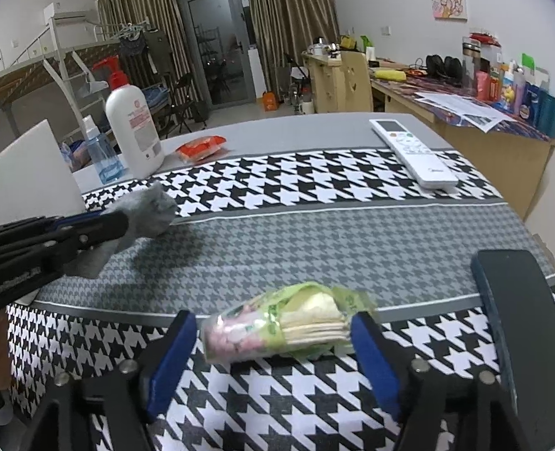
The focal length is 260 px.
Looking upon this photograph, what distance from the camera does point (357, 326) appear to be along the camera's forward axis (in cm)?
10.2

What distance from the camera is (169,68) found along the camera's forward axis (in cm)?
290.5

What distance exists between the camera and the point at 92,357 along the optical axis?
0.450 feet

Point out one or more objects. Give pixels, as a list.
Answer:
- dark phone (522, 338)

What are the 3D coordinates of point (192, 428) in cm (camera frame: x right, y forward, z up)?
(-4.7, 10.2, -11.1)

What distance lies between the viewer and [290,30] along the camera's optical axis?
2.77 m

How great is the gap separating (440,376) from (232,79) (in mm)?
4105

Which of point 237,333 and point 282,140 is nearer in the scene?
point 237,333

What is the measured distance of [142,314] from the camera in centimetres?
16.6

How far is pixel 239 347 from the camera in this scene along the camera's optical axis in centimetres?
11.5

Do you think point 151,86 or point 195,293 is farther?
point 151,86

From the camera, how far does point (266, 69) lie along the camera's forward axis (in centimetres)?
310.0

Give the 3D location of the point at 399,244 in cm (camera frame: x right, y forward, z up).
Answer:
(9.7, 18.5, -1.4)

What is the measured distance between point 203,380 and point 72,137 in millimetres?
2461

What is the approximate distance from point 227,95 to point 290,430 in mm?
4140

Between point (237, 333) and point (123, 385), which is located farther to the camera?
point (237, 333)

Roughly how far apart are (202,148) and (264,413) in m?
0.32

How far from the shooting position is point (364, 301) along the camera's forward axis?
134 millimetres
